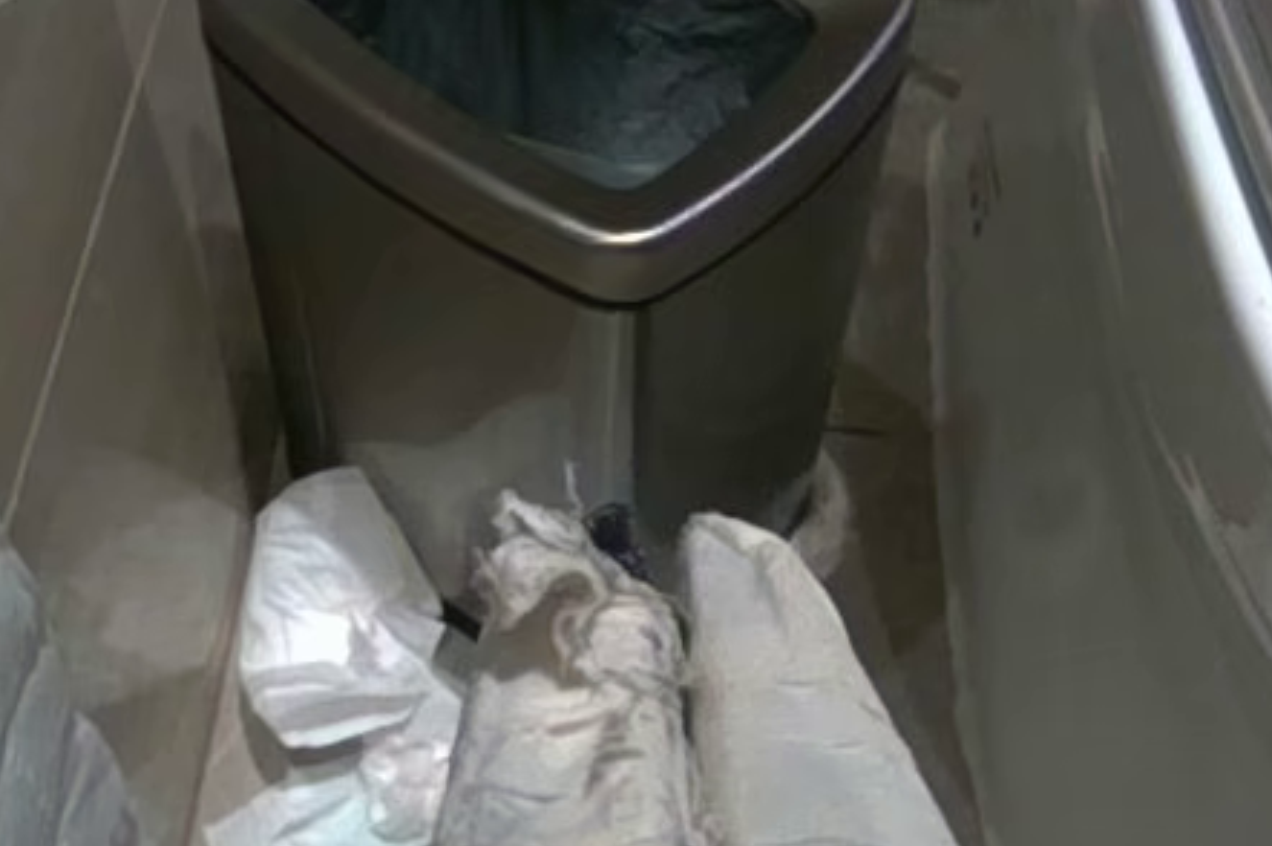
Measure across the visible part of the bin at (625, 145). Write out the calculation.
True size ≈ 24.5 cm
Edge pixels: (246, 223), (894, 91)
Apparent size = sqrt((894 - 246)^2 + (223 - 91)^2) = 661 px
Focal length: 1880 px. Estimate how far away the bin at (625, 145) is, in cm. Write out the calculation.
Distance from the camera = focal length * true size / apparent size = 1880 * 24.5 / 661 = 69.7 cm
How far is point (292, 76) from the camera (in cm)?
63.9
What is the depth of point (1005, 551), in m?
0.798
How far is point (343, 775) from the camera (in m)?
0.804
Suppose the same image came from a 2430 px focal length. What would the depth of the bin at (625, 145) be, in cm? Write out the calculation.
Distance from the camera = focal length * true size / apparent size = 2430 * 24.5 / 661 = 90.1 cm
